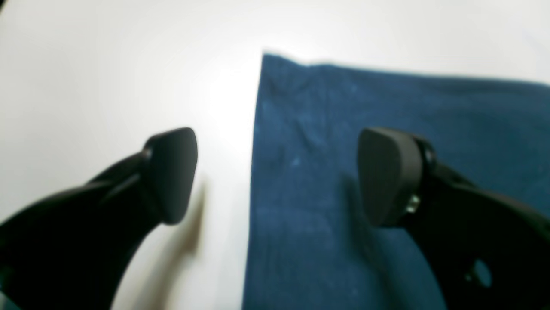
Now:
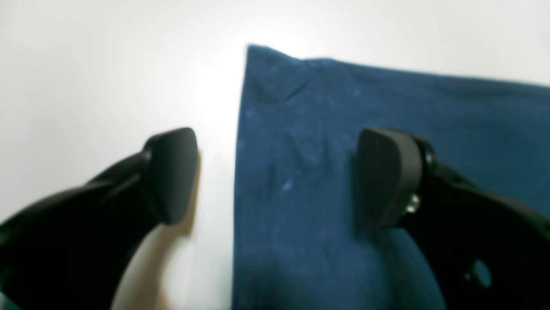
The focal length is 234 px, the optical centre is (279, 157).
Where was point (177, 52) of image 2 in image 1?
[207, 56]
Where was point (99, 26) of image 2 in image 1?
[147, 36]
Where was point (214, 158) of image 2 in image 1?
[234, 138]
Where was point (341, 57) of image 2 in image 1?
[342, 61]
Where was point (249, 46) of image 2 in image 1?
[264, 50]
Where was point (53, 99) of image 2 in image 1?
[107, 90]
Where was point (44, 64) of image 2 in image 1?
[102, 63]
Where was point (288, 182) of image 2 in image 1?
[296, 160]
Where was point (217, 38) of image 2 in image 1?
[240, 46]
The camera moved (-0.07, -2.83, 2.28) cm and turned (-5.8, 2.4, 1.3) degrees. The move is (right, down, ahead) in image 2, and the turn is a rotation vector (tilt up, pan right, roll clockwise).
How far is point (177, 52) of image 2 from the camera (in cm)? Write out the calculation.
Same point in image 1: (207, 56)
Lens distortion: small
With the camera's turn undone = (207, 56) rotated by (5.8, -2.4, -1.3) degrees = (189, 27)
Parallax in y = 27 - 52 = -25 px
Pixels from centre = 27 - 157 = -130 px
Depth = (focal length * move down - pixels from centre * move ahead) / parallax = (234 * (-2.83) - (-130) * 2.28) / (-25) = (-662.22 - (-296.4)) / (-25) = -365.82 / (-25) = 14.6 cm
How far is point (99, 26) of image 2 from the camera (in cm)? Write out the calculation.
Same point in image 1: (147, 36)
Lens distortion: small
With the camera's turn undone = (147, 36) rotated by (5.8, -2.4, -1.3) degrees = (122, 4)
Parallax in x = 122 - 99 = 23 px
Pixels from centre = 122 - 279 = -157 px
Depth = (focal length * move right - pixels from centre * move ahead) / parallax = (234 * (-0.07) - (-157) * 2.28) / 23 = (-16.38 - (-357.96)) / 23 = 341.58 / 23 = 14.9 cm
